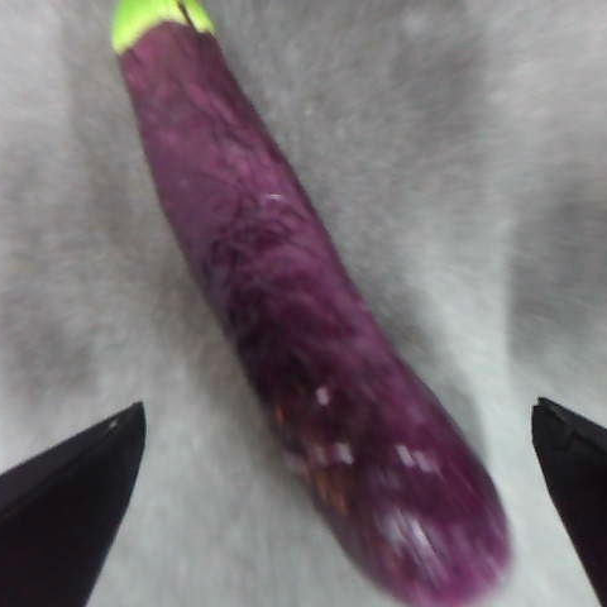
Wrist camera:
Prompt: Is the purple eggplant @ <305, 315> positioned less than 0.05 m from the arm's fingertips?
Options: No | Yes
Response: Yes

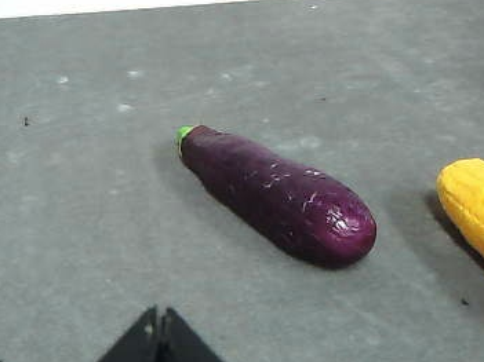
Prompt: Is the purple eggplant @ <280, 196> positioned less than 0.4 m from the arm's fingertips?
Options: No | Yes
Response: Yes

